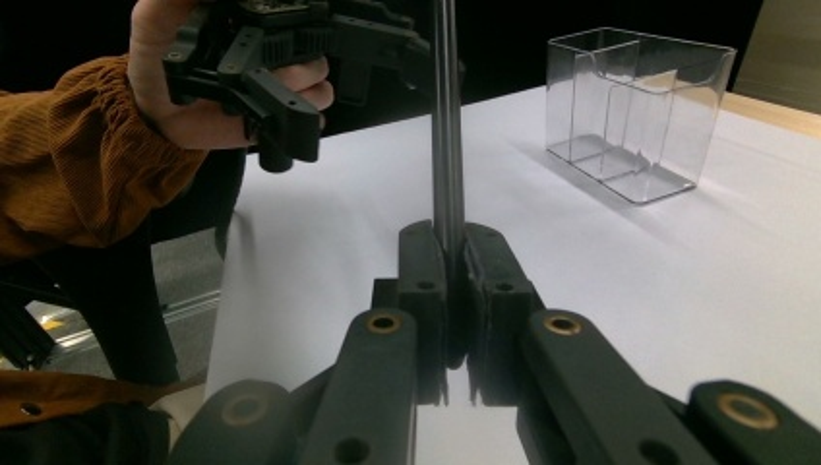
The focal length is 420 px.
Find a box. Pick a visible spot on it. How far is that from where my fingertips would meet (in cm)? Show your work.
Where the fingertips would meet: pixel (443, 256), depth ≈ 11.2 cm
Box: pixel (638, 84), depth ≈ 28.7 cm
Forward = object depth - fingertip depth = 28.7 - 11.2 = 17.5 cm
Right of the fingertips ≈ 14.8 cm
Down from the fingertips ≈ -10.8 cm
Straight-line distance = √(forward² + right² + down²) = √(17.5² + 14.8² + (-10.8)²) = 25.3 cm
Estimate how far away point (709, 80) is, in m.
0.272
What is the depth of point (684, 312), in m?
0.228
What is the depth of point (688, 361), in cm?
20.4
